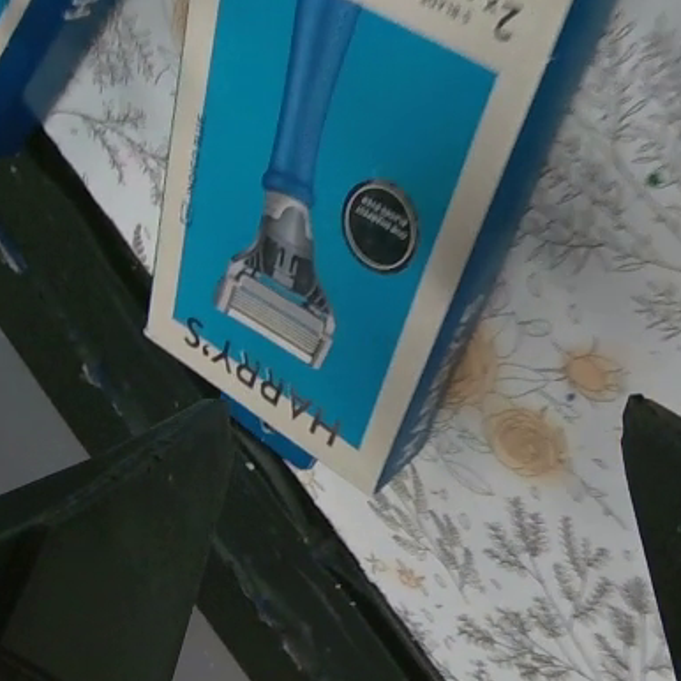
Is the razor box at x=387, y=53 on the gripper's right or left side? I'm going with left.
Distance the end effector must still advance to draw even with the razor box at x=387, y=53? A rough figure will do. About 9 centimeters.
